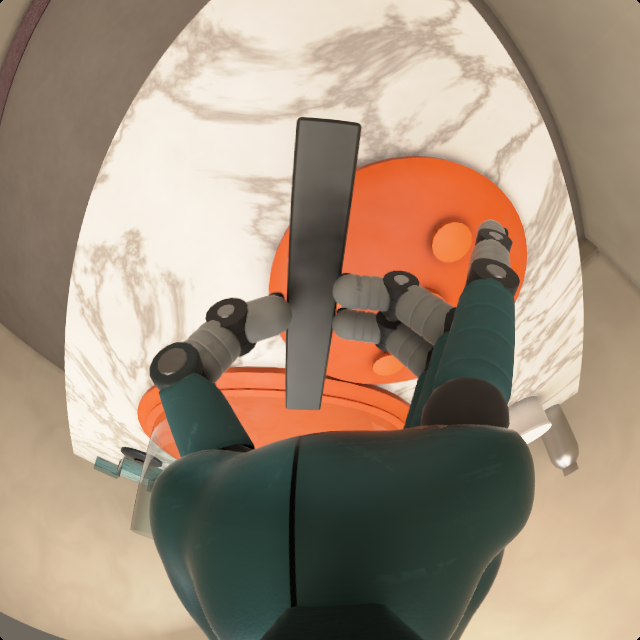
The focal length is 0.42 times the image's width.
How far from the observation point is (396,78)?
0.169 metres

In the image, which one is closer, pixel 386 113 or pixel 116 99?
pixel 386 113

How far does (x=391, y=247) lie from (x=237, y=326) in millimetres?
204

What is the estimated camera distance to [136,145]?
192 millimetres

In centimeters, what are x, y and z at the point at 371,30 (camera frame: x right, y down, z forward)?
(4.5, -25.3, 13.6)

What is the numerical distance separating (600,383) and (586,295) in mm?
484

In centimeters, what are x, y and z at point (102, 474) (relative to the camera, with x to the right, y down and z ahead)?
(-181.4, 128.9, 148.4)

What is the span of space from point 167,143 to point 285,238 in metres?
0.162

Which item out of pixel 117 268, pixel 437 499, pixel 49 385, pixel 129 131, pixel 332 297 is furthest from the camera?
pixel 49 385

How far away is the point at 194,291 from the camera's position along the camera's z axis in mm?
322

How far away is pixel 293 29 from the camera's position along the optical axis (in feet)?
0.446

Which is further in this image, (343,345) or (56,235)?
(56,235)

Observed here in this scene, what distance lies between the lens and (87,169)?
0.727 m

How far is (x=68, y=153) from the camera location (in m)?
0.649

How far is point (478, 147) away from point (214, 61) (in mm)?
271

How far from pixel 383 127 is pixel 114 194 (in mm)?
295

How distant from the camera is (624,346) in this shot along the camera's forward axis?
67.0 cm

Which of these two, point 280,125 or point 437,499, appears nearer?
point 437,499

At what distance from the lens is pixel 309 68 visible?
0.164 m

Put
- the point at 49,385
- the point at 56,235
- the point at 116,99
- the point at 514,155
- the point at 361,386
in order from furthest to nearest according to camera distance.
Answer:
the point at 49,385
the point at 56,235
the point at 116,99
the point at 361,386
the point at 514,155

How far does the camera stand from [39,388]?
1.385 metres

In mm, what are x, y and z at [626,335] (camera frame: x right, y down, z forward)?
(1431, 72, 675)

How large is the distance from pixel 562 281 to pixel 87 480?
9.403 feet
